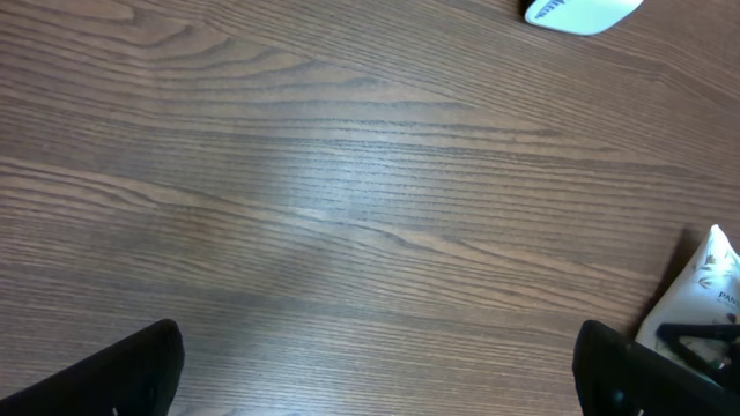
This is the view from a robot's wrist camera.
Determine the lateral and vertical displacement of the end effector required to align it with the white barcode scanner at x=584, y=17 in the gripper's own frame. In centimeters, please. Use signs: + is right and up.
[18.9, 7.9]
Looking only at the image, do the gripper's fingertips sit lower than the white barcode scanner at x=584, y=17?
yes
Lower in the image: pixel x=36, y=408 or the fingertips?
pixel x=36, y=408
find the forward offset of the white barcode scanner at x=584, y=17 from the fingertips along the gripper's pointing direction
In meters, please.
0.300
